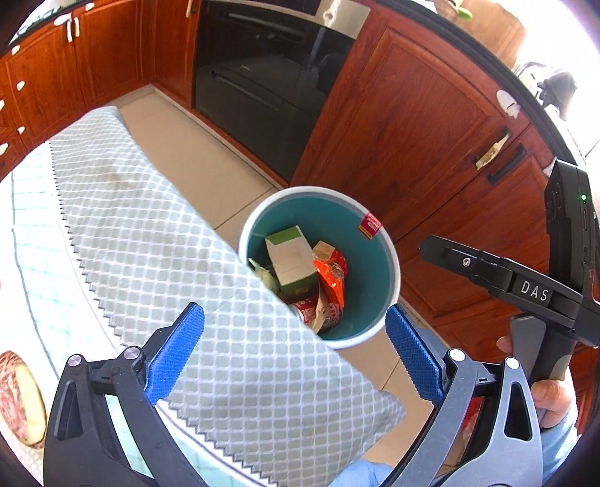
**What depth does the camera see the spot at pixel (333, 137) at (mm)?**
529 millimeters, roughly.

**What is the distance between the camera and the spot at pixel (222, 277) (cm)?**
I'd say 19.2 centimeters.

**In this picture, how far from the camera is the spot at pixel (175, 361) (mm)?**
Close to 73 millimeters.

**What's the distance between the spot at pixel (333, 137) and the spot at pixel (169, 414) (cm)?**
Approximately 60.4 centimeters.

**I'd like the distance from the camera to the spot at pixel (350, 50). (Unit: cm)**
I'd estimate 34.3 centimeters.

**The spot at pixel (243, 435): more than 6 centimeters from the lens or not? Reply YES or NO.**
YES

